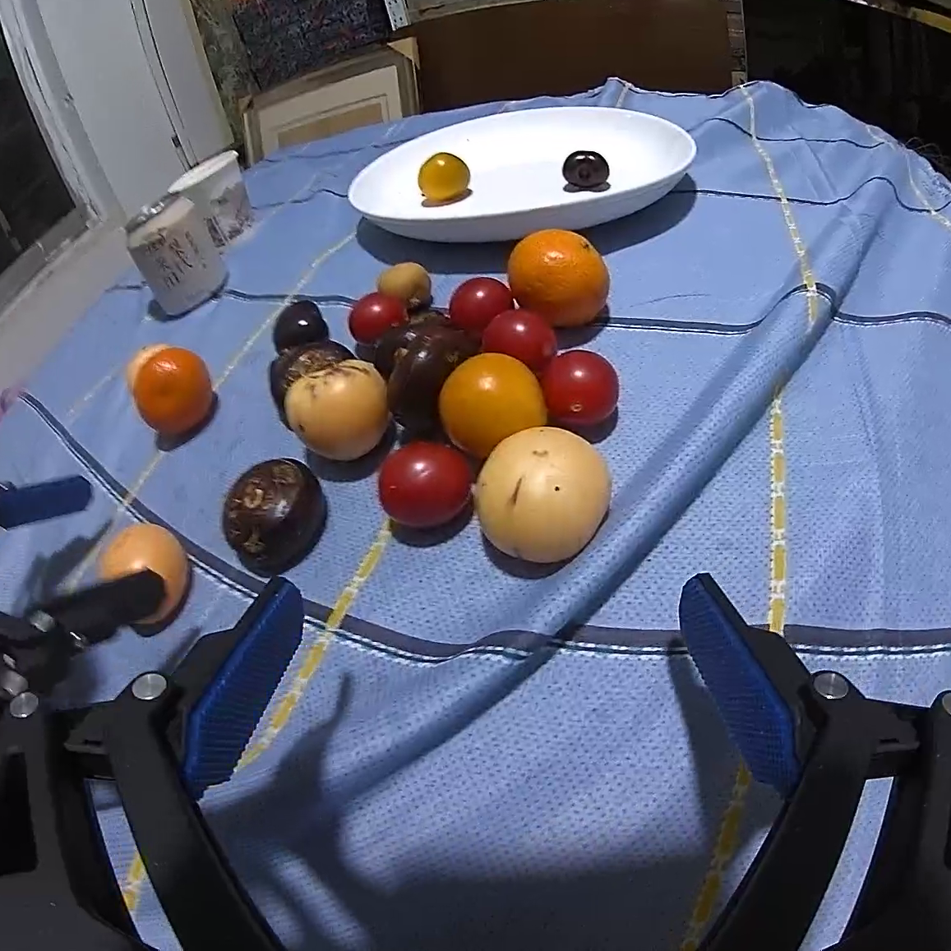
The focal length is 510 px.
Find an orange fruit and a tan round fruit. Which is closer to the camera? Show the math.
Orange fruit: at (556, 270), depth ~ 20.5 cm
Tan round fruit: at (542, 489), depth ~ 14.2 cm
Comparison: 14.2 < 20.5
Closer: tan round fruit
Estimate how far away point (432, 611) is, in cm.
15.5
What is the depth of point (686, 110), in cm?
45.0
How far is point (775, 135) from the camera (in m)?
0.383
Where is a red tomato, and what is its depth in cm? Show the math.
Location: (423, 477)
Edges: (425, 441), (425, 527)
Apparent size = 527 - 441 = 86 px
True size ~ 2.8 cm
Depth = focal length * true size / apparent size = 510 * 2.8 / 86 = 16.6 cm
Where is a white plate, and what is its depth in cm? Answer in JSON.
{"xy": [514, 154], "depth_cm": 39.4}
